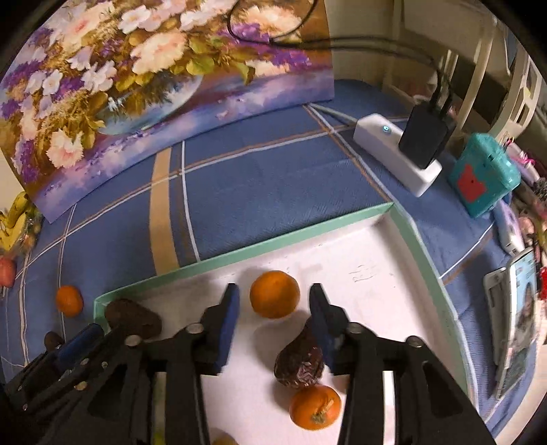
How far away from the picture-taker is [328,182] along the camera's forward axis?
206 millimetres

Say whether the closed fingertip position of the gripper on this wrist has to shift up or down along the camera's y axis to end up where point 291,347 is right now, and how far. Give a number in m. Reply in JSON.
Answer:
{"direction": "down", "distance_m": 0.036}

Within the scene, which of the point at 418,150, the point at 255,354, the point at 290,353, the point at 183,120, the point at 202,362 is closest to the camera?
the point at 202,362

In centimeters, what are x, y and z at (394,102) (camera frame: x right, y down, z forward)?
(23.4, -25.5, 29.4)

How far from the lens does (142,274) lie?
17.2cm

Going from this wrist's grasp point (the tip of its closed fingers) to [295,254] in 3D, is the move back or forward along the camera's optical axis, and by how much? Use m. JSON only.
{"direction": "forward", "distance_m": 0.043}

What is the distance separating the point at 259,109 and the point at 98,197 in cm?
28.2

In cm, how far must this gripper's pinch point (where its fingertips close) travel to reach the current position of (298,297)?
2.3

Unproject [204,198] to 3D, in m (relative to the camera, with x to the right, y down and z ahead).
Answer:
(-0.070, -0.037, 0.205)

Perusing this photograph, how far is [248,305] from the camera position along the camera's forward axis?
0.519 feet

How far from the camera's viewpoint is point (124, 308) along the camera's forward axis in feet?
0.450

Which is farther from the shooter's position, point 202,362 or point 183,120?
point 183,120

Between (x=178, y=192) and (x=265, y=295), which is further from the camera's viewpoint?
(x=178, y=192)

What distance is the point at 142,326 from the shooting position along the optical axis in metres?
0.134

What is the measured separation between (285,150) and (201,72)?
15.8 centimetres

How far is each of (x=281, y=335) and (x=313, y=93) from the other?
1.062 ft

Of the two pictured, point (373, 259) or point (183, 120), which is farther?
point (183, 120)

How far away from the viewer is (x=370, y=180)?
206mm

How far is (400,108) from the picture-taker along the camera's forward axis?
284 mm

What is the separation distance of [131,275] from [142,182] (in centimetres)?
12.9

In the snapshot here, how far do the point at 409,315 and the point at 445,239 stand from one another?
0.096 m

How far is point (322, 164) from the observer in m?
0.219

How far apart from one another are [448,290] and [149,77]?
41.6 centimetres

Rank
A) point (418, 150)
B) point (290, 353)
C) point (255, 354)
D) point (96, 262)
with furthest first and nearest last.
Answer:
point (96, 262), point (418, 150), point (255, 354), point (290, 353)

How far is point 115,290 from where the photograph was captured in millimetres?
142

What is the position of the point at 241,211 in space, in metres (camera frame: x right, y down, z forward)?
(-0.029, -0.022, 0.195)

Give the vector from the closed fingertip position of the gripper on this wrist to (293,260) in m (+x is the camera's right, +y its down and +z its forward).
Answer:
(0.016, -0.016, 0.042)
